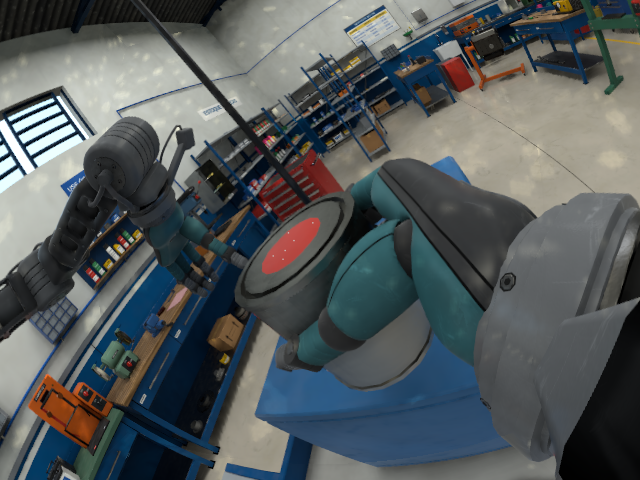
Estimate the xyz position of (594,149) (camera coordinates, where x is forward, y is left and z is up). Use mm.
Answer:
(1512, -2301, 758)

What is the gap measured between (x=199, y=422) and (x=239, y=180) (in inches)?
127.13

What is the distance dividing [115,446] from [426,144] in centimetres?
477.9

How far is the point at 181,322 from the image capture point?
215.0cm

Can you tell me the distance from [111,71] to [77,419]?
179.09 inches

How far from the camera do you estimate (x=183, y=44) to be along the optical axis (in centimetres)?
485.2

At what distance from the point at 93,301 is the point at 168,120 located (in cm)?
303.1

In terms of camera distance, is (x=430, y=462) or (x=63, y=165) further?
(x=63, y=165)

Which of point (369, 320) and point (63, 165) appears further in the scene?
point (63, 165)

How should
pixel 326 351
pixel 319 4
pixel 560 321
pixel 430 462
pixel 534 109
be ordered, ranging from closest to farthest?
pixel 560 321 → pixel 326 351 → pixel 430 462 → pixel 534 109 → pixel 319 4

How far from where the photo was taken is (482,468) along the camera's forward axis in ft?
0.993

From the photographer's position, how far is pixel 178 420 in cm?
214.9

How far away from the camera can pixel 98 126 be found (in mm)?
2679

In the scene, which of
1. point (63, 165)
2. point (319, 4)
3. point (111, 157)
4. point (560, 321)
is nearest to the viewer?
point (560, 321)

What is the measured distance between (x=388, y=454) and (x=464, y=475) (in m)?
0.153

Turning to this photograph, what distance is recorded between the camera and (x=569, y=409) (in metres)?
0.011

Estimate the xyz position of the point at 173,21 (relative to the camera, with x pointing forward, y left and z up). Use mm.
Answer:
(4867, 3572, 5328)

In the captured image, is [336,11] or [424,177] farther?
[336,11]

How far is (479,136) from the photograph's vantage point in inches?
116.25

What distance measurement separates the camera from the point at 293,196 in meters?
3.090

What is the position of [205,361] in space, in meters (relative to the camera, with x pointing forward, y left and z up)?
(2.726, 1.238, -1.314)

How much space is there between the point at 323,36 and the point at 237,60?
96.56 inches

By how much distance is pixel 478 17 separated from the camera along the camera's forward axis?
15.746ft
